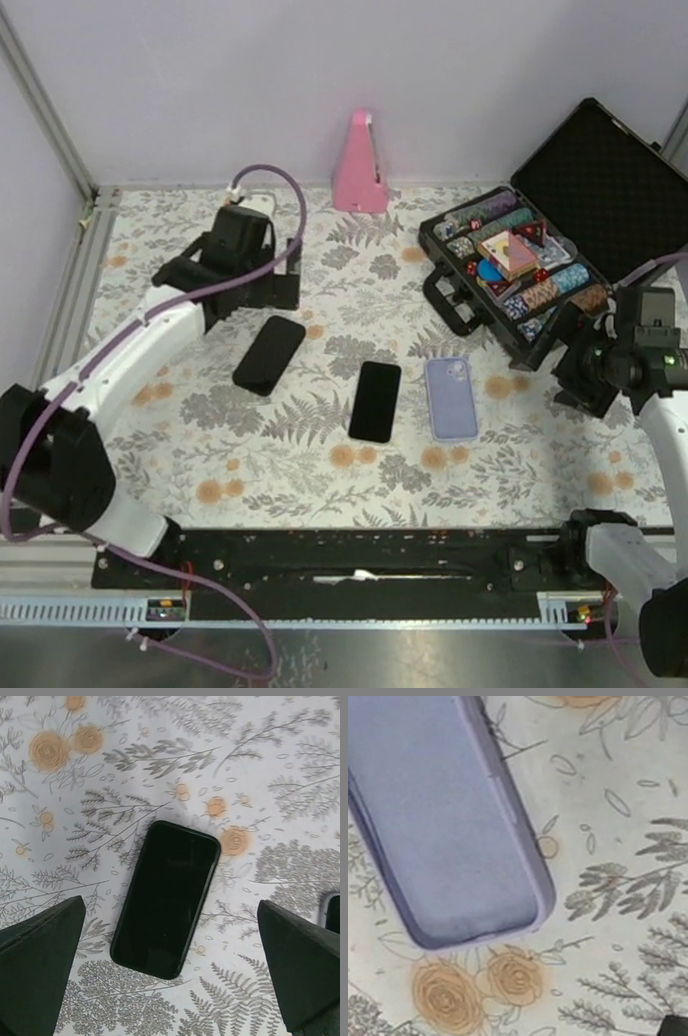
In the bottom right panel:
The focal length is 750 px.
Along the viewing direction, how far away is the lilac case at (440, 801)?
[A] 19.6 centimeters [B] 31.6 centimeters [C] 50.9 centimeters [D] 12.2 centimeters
[B] 31.6 centimeters
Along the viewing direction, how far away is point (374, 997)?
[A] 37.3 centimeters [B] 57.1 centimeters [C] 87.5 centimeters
[A] 37.3 centimeters
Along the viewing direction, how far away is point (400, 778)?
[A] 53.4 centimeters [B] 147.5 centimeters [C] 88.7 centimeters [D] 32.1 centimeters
[D] 32.1 centimeters
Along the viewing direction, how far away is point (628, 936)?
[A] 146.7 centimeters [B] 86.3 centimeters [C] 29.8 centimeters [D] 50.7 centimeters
[C] 29.8 centimeters
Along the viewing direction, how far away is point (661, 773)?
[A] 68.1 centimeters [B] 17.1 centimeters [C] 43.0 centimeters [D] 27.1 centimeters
[D] 27.1 centimeters
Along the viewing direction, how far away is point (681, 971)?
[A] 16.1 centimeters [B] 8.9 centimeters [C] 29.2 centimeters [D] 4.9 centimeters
[C] 29.2 centimeters
